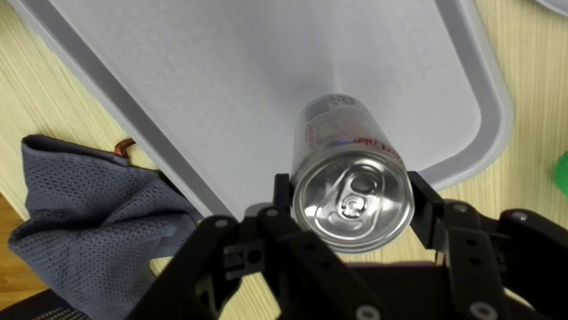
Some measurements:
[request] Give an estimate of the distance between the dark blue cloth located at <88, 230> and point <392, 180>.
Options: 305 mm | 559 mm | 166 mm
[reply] 305 mm
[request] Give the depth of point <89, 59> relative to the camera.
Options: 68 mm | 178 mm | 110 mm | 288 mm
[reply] 288 mm
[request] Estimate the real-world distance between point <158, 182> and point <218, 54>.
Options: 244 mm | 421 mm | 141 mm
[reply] 141 mm
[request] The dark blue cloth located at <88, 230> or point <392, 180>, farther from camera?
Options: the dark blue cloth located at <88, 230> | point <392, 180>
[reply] the dark blue cloth located at <88, 230>
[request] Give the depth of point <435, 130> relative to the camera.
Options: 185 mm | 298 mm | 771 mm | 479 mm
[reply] 298 mm
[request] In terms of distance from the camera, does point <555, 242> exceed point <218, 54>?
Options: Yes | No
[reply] No
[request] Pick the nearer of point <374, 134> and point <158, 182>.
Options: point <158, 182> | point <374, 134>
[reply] point <374, 134>
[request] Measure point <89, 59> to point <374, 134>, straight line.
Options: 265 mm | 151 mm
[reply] 265 mm
